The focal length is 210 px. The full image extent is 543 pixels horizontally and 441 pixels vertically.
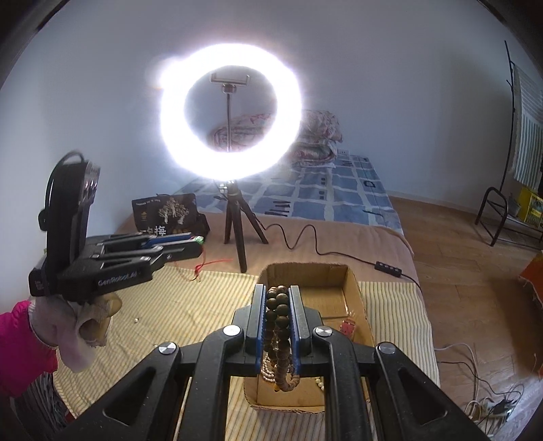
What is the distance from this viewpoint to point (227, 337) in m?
0.072

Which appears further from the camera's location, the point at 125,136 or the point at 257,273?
the point at 125,136

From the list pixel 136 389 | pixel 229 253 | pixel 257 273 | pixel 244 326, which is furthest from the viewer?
pixel 229 253

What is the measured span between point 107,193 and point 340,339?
83.7cm

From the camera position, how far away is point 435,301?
2.233ft

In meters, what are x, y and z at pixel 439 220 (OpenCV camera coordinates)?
(1.265, -0.114, 1.215)

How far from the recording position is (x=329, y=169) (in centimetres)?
109.1

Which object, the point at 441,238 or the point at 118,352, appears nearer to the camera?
the point at 118,352

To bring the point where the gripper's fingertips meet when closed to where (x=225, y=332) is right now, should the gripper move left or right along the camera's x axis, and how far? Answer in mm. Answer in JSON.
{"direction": "left", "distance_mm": 20}

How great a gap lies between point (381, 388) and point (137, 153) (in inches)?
37.51

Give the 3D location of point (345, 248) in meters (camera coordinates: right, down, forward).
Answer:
(0.188, 0.034, 0.517)

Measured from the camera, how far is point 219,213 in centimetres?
70.3

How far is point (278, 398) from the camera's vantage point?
0.236 meters

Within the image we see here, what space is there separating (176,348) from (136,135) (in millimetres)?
903

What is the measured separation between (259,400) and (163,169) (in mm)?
968

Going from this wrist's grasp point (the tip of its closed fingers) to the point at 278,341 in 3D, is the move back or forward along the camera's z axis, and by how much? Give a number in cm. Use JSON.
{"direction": "back", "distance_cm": 2.2}

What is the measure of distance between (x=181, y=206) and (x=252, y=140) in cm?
76.3

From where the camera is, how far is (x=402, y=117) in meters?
1.156

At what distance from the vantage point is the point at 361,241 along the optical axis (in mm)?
536

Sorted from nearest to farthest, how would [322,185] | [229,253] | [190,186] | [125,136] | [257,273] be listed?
[257,273], [229,253], [125,136], [322,185], [190,186]

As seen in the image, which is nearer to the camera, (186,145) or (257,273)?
(186,145)

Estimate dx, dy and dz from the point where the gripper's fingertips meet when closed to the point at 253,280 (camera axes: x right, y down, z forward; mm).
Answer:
(-44, 59, 314)

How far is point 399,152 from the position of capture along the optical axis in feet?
4.338

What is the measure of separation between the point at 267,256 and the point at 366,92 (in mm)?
1442

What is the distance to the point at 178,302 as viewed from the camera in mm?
394

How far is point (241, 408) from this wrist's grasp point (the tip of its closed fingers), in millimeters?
243

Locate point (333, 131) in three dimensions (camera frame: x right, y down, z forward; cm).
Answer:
(32.3, -55.2, 98.0)
